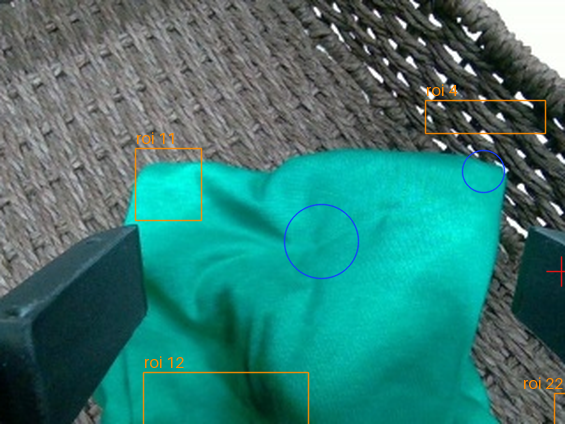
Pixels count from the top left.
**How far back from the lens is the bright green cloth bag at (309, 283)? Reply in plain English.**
Roughly 11.7 centimeters from the viewpoint.

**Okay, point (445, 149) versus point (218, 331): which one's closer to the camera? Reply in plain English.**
The closer one is point (218, 331).

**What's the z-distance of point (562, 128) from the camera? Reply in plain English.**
Around 12.7 centimeters.

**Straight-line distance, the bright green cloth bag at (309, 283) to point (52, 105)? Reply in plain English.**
I get 16.2 centimeters.

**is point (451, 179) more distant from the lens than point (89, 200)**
No

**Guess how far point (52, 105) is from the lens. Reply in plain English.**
Its depth is about 19.3 centimeters.

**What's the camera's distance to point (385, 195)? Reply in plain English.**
Close to 12.5 centimeters.

